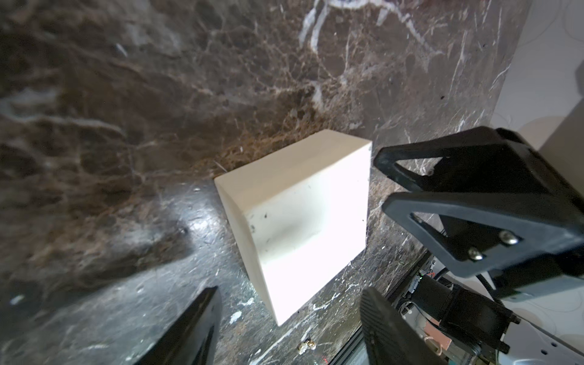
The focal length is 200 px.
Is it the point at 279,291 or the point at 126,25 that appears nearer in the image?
the point at 126,25

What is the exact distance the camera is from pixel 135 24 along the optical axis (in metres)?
0.069

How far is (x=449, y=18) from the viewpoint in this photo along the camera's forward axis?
0.653 ft

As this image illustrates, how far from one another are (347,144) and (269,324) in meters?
0.154

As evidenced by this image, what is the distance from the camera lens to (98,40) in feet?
0.213

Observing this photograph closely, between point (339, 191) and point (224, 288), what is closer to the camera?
point (339, 191)

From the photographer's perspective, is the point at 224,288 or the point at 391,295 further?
the point at 391,295

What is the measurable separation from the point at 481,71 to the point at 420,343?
15.99 inches

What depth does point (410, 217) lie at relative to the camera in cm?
12.9

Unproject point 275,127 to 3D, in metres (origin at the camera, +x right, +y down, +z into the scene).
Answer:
(-0.008, -0.029, 0.116)

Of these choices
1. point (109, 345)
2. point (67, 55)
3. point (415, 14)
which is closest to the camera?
point (67, 55)

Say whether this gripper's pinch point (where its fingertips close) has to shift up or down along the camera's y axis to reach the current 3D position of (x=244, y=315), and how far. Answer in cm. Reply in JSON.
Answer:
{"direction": "down", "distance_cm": 4.0}

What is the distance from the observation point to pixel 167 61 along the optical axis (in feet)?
0.254

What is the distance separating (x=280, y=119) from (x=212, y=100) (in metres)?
0.039

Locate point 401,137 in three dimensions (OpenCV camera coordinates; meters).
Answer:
(0.119, -0.044, 0.214)

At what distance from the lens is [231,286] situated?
0.434 ft

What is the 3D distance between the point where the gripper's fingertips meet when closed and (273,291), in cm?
1.0

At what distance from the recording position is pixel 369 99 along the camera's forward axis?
0.161m

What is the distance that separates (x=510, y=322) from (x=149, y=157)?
515mm

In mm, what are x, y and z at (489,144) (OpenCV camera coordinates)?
(134, -24, 136)

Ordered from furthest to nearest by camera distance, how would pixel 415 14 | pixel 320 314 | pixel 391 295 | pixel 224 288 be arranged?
pixel 391 295 > pixel 320 314 > pixel 415 14 > pixel 224 288

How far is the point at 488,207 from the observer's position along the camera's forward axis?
0.108 meters

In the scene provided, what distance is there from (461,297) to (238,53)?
1.646ft

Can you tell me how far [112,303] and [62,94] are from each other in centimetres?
8.2

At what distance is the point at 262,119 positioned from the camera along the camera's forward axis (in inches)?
4.29

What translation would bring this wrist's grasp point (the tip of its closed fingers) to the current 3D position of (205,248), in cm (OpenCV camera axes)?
(-4.6, -1.7, 1.7)

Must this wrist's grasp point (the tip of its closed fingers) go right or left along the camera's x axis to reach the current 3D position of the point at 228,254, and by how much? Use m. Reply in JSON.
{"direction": "left", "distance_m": 0.037}
